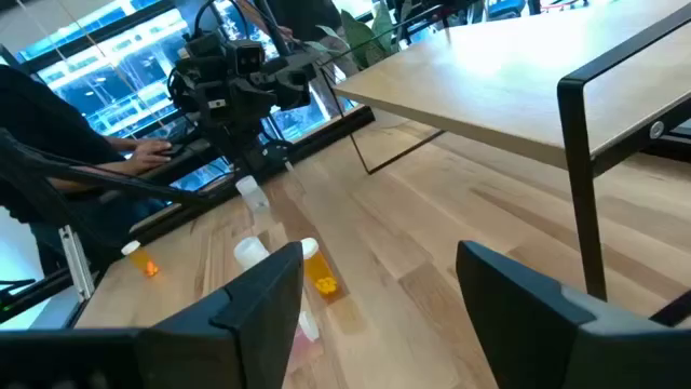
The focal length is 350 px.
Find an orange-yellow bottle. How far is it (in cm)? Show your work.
Pixel: (317, 270)
Edges: (302, 240), (331, 295)
Span in the image = √((331 − 302)² + (295 − 240)²) = 62 px
Physical span ≈ 6.5 cm
Distance = focal length × physical span ÷ span in the image = 350 × 6.5 ÷ 62 = 36.7 cm
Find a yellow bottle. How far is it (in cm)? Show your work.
Pixel: (135, 253)
Edges: (127, 244), (156, 273)
Span in the image = √((156 − 127)² + (273 − 244)²) = 41 px
Physical span ≈ 6.5 cm
Distance = focal length × physical span ÷ span in the image = 350 × 6.5 ÷ 41 = 55.5 cm
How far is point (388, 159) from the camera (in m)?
0.576
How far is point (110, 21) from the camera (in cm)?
278.1
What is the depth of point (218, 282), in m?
0.473
